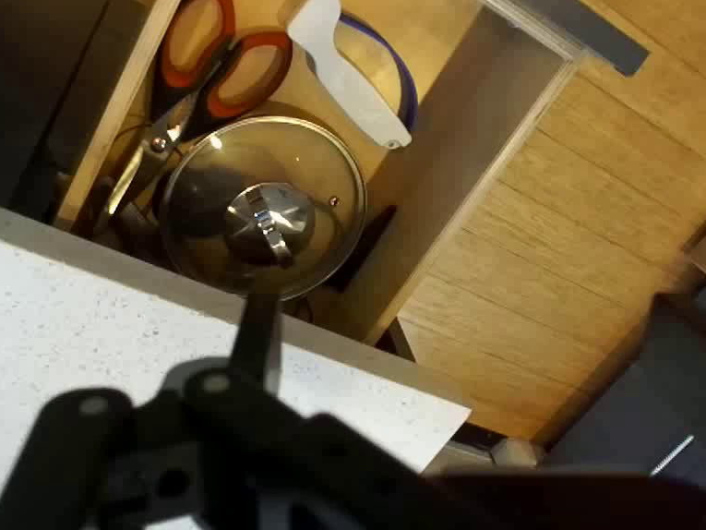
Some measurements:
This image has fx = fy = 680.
Q1. Which is the far one, the spot at (37, 315) or the spot at (305, 29)?
A1. spot at (305, 29)

Q2. Which is the far one, the spot at (523, 231) or the spot at (388, 18)?
A2. spot at (523, 231)

Q3. Which is the far one, the spot at (425, 498) or the spot at (175, 245)?
A3. spot at (175, 245)

Q4. Checking: how far is the spot at (416, 65) from the spot at (425, 498), in inches? Round it. Digits only.
A4. 20

